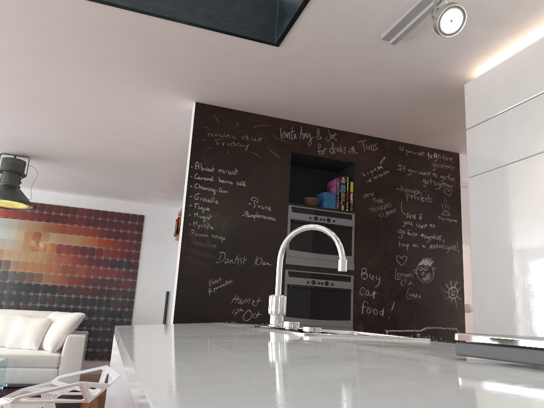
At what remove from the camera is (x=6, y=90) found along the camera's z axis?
3609 mm

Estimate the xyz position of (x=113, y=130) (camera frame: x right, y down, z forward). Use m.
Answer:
(-1.45, -0.67, 4.31)

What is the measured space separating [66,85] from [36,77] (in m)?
0.20

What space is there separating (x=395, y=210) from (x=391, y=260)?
44cm

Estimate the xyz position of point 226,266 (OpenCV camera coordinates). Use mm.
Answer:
(-335, 459, 3433)

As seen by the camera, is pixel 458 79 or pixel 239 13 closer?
pixel 239 13

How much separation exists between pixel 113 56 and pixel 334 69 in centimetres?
142

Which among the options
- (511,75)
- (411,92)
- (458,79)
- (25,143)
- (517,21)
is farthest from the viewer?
(25,143)

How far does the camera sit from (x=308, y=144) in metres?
3.86

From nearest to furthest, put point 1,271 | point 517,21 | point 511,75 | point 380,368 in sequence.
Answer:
point 380,368 → point 517,21 → point 511,75 → point 1,271

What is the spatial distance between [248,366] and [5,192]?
505 cm

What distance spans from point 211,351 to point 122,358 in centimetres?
23

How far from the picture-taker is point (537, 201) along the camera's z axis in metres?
2.35

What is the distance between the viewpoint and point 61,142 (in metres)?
4.71

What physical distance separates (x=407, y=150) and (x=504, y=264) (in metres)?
1.86

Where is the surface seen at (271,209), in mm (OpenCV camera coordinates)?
(-2, 43, 3641)

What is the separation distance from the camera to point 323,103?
11.5 ft

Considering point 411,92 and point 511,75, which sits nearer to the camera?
point 511,75

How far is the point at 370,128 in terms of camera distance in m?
3.91

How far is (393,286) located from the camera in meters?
3.86

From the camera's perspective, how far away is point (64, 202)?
691 cm

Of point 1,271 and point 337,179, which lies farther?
point 1,271

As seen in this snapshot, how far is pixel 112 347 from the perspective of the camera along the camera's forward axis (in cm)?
198
